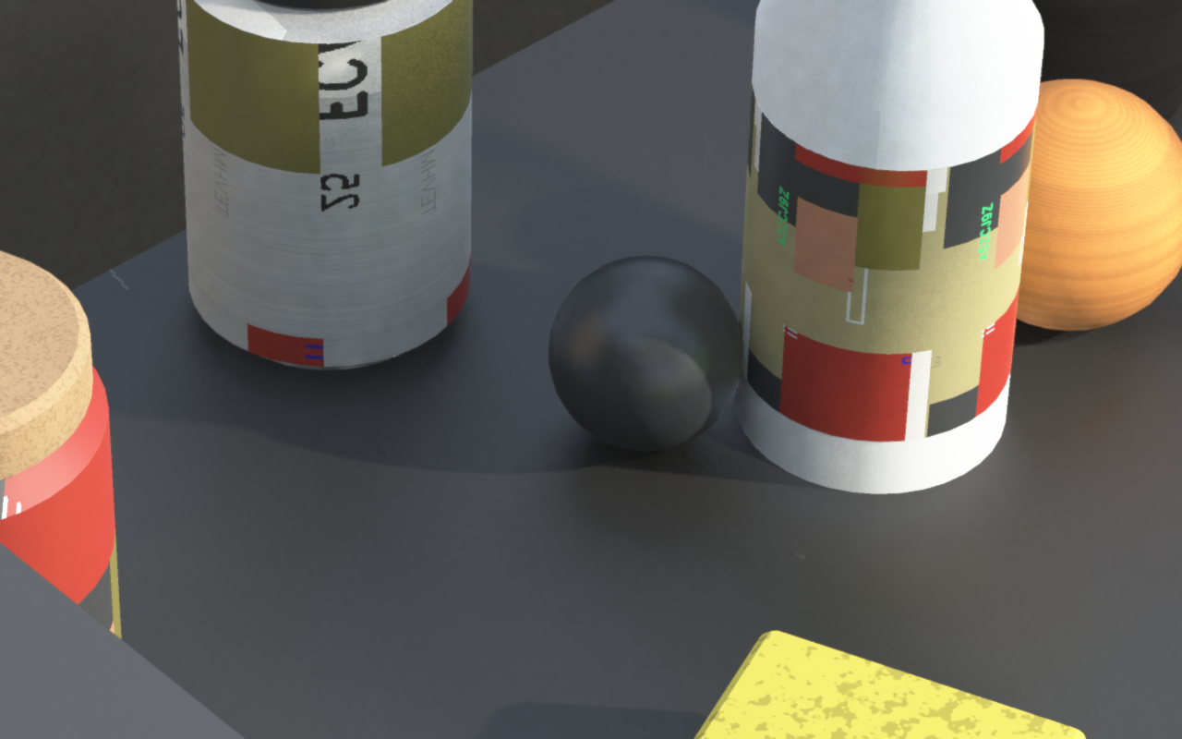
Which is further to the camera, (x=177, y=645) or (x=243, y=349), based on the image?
(x=243, y=349)

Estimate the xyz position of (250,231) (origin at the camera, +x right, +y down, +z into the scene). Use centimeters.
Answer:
(-7.4, -3.0, 104.4)

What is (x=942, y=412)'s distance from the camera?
1032 millimetres

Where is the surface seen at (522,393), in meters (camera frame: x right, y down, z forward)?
(-0.015, 0.005, 1.067)

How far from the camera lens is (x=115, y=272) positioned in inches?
43.19

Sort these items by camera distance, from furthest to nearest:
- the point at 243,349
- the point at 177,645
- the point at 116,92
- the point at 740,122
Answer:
the point at 116,92 > the point at 740,122 > the point at 243,349 > the point at 177,645

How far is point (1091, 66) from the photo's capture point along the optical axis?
3.684 feet

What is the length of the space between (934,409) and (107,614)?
0.20 m

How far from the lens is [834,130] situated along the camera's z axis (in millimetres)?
985

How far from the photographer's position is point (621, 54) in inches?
45.95

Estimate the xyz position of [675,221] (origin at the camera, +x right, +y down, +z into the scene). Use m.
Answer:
(0.020, -0.035, 1.116)

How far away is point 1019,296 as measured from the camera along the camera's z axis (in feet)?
3.49

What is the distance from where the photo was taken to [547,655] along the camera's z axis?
3.286ft

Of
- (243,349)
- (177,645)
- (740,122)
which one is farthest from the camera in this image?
(740,122)

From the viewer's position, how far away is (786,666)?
96.2cm

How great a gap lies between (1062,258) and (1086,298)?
0.01m

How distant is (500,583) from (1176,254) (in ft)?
0.57

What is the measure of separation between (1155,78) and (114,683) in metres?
0.74

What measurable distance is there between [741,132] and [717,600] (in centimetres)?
16.6

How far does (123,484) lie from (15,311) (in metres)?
0.14

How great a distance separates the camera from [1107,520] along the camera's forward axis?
1.04m

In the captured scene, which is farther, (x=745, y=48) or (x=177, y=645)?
(x=745, y=48)
